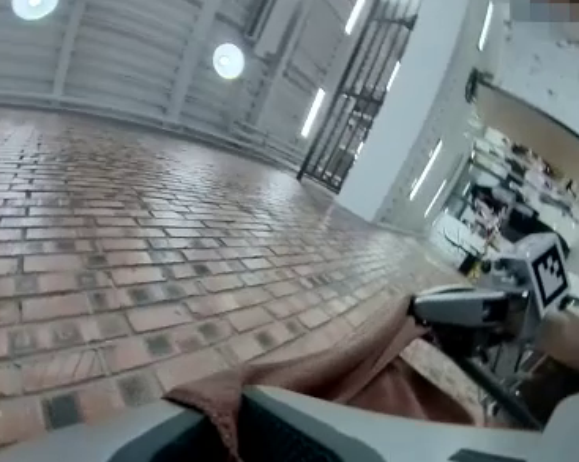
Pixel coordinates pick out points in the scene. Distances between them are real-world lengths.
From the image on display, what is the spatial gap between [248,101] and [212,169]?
3851 millimetres

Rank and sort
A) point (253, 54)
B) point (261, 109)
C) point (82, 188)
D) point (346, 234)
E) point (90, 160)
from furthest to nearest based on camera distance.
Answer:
1. point (261, 109)
2. point (253, 54)
3. point (346, 234)
4. point (90, 160)
5. point (82, 188)

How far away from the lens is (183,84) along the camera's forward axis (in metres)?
3.681

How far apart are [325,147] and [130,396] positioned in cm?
426.8

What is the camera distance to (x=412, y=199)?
4.607 m

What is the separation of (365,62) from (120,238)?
14.946ft

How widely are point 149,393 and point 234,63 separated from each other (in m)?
4.126

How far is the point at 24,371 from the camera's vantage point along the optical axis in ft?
0.492

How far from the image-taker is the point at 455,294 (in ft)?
0.775

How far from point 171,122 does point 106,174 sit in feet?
11.542

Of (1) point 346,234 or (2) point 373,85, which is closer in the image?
(1) point 346,234

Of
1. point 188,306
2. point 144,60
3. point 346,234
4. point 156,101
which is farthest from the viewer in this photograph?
point 156,101

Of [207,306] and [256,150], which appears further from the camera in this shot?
[256,150]

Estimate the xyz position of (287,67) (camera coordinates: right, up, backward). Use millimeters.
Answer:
(97, 3681, -4977)

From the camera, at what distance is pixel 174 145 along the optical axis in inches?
86.85

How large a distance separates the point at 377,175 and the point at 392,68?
6.531 feet

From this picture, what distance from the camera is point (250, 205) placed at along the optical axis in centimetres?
130.8

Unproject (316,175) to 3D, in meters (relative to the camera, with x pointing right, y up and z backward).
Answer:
(0.470, 0.951, -4.180)

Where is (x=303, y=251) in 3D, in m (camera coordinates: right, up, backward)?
(0.062, -0.087, -1.041)

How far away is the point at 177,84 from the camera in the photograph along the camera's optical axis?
11.844 feet

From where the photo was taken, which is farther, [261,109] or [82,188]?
[261,109]

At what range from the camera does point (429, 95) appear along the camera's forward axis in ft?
9.721

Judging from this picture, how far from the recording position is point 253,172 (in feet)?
8.408
